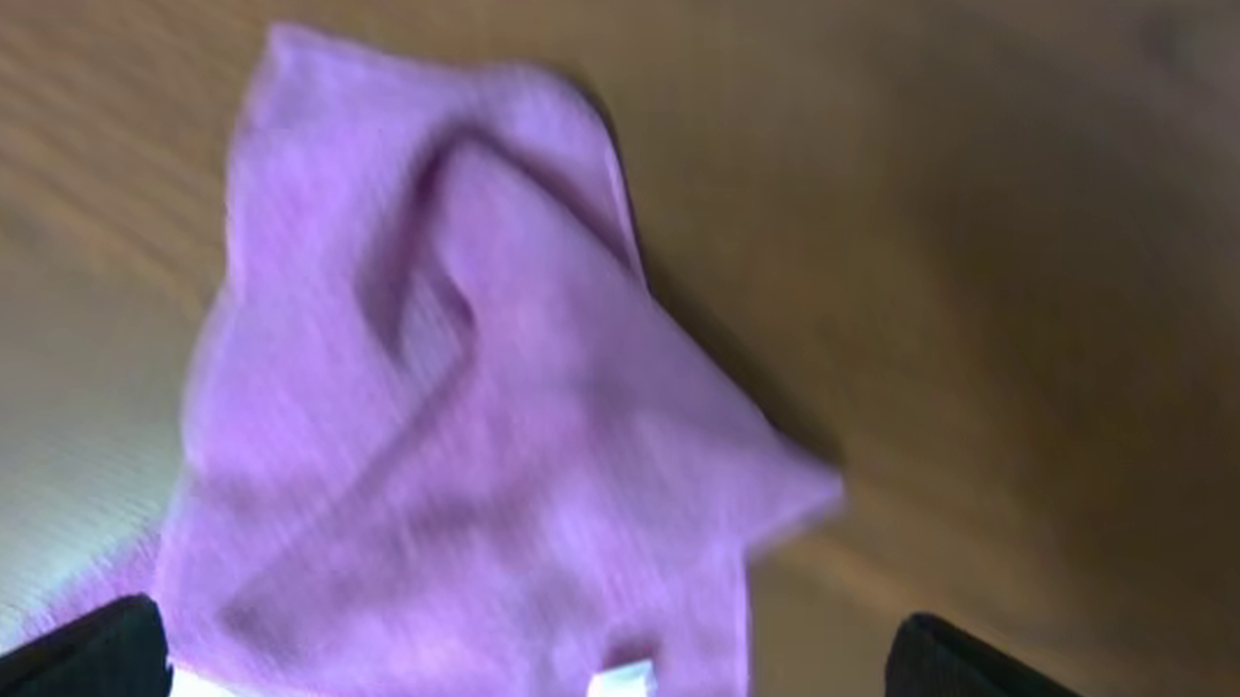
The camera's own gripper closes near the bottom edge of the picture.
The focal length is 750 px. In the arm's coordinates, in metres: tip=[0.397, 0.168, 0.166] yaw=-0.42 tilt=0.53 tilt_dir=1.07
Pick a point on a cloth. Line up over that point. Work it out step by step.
Cloth: pixel (491, 479)
Where the gripper would land: (501, 538)
Gap right in the picture ≈ -0.005 m
Gap up in the picture ≈ 0.021 m
Picture right, in the arm's axes = (cos(yaw), sin(yaw)) = (cos(-0.42), sin(-0.42)) = (0.913, -0.408)
Picture up, in the arm's axes = (-sin(yaw), cos(yaw)) = (0.408, 0.913)
Move = gap right × picture right + gap up × picture up = -0.005 × (0.913, -0.408) + 0.021 × (0.408, 0.913) = (0.004, 0.021) m
New position = tip + move = (0.397, 0.168) + (0.004, 0.021) = (0.401, 0.189) m
Length of the move = √(0.004² + 0.021²) = 0.021 m
Already lined up (within 0.02 m)? 0.021 ≥ 0.02, so no
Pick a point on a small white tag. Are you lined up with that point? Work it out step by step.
Small white tag: pixel (617, 695)
Where the gripper would land: (501, 538)
Gap right in the picture ≈ 0.041 m
Gap up in the picture ≈ -0.055 m
Picture right, in the arm's axes = (cos(yaw), sin(yaw)) = (cos(-0.42), sin(-0.42)) = (0.913, -0.408)
Picture up, in the arm's axes = (-sin(yaw), cos(yaw)) = (0.408, 0.913)
Move = gap right × picture right + gap up × picture up = 0.041 × (0.913, -0.408) + (-0.055) × (0.408, 0.913) = (0.015, -0.067) m
New position = tip + move = (0.397, 0.168) + (0.015, -0.067) = (0.412, 0.101) m
Length of the move = √(0.015² + (-0.067)²) = 0.069 m
Lined up (within 0.02 m)? 0.069 ≥ 0.02, so no
